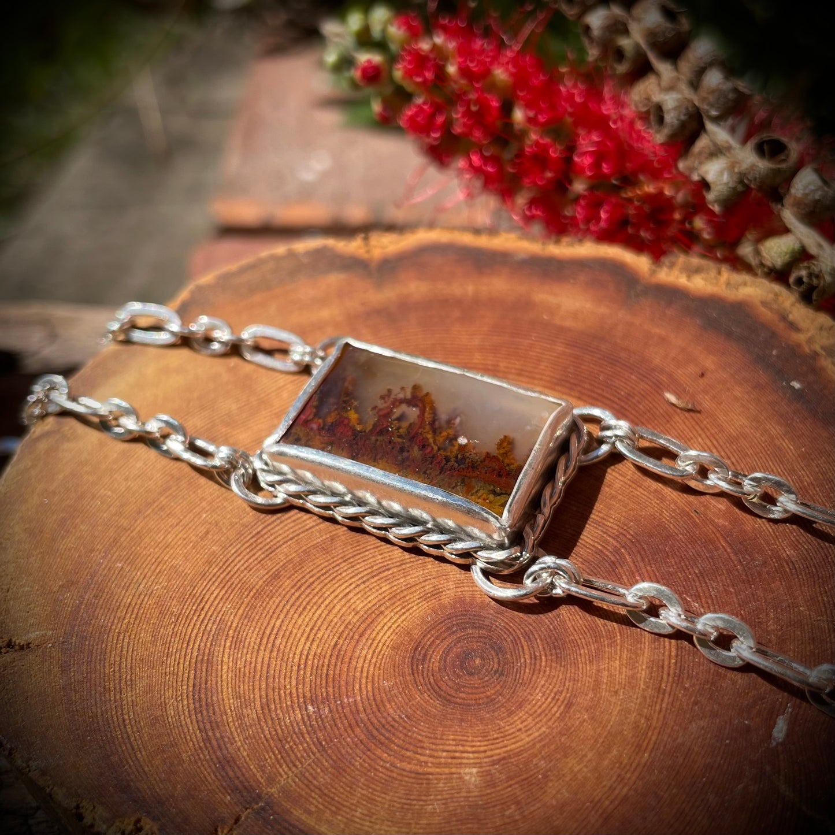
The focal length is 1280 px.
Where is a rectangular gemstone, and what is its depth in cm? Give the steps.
Location: (425, 435)
Endpoints: (294, 407), (550, 463)
Apparent span = √((550 − 294)² + (463 − 407)²) = 262 px
Real span ≈ 2.4 cm
Depth = focal length × real span ÷ apparent span = 1280 × 2.4 ÷ 262 = 11.7 cm
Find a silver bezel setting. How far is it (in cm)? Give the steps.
Location: (423, 493)
Endpoints: (273, 433), (544, 482)
Apparent span = √((544 − 273)² + (482 − 433)²) = 275 px
Real span ≈ 2.5 cm
Depth = focal length × real span ÷ apparent span = 1280 × 2.5 ÷ 275 = 11.6 cm
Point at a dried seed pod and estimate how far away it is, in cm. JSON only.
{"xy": [722, 182], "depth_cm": 12.7}
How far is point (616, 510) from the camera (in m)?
0.12
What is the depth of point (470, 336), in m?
0.13
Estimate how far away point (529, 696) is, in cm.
10.8
